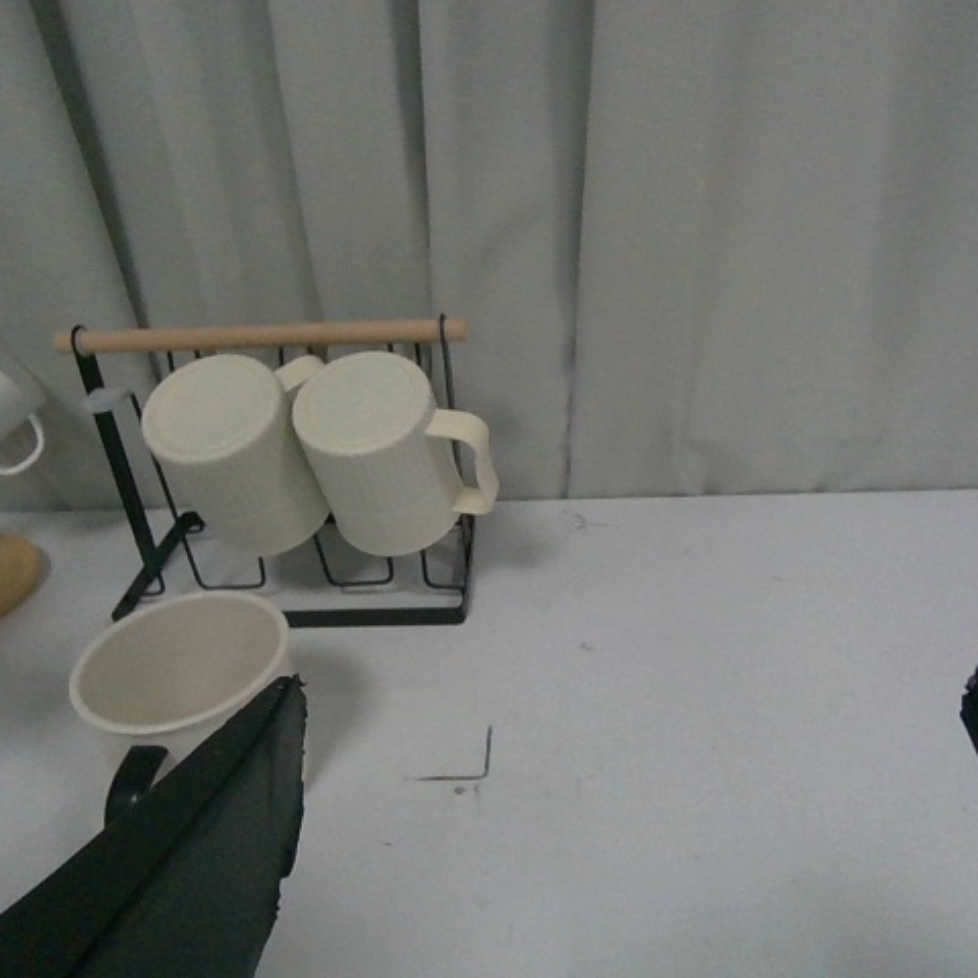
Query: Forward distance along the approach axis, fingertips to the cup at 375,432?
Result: Looking down the gripper's axis, the fingertips are behind the cup at 375,432 by 30.2 cm.
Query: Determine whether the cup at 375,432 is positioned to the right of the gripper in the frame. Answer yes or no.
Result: no
